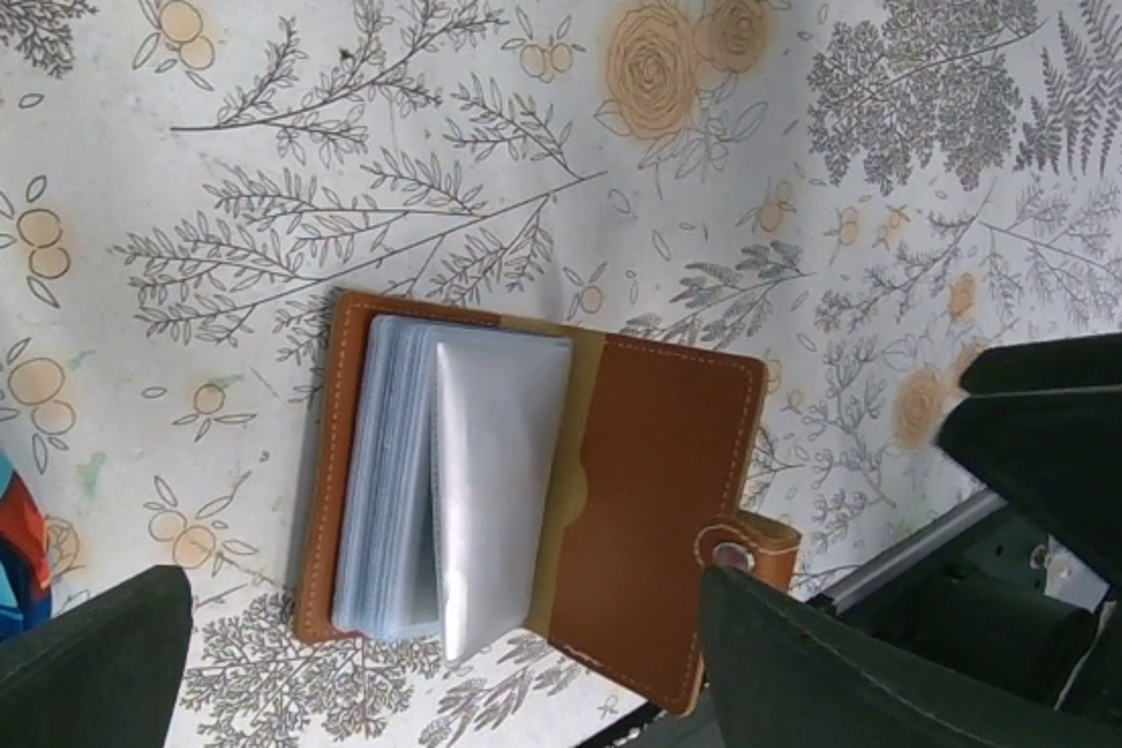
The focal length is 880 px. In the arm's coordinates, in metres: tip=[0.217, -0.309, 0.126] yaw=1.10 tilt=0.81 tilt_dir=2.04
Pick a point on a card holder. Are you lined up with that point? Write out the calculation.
Card holder: at (651, 505)
Spot straight below the gripper: (234, 442)
Gap right in the picture ≈ 0.104 m
Gap up in the picture ≈ -0.020 m
Picture right, in the arm's axes = (cos(yaw), sin(yaw)) = (cos(1.10), sin(1.10)) = (0.454, 0.891)
Picture up, in the arm's axes = (-sin(yaw), cos(yaw)) = (-0.891, 0.454)
Move = gap right × picture right + gap up × picture up = 0.104 × (0.454, 0.891) + (-0.020) × (-0.891, 0.454) = (0.065, 0.084) m
Goal = tip + move = (0.217, -0.309) + (0.065, 0.084) = (0.282, -0.225) m
Distance to move = √(0.065² + 0.084²) = 0.106 m
Lined up (within 0.02 m)? 0.106 ≥ 0.02, so no
